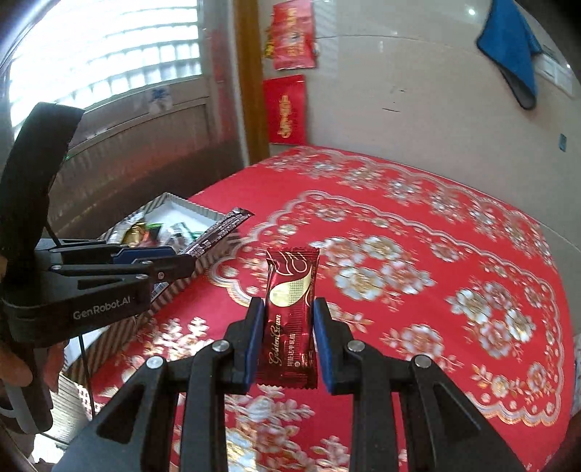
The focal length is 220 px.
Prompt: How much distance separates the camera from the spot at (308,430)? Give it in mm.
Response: 139

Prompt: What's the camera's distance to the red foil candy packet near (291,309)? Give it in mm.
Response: 117

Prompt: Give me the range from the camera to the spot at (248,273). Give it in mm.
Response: 282

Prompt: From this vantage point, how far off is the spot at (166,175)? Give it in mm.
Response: 592

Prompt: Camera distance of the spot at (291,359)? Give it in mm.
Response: 98

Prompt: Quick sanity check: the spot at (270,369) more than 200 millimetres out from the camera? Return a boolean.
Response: false

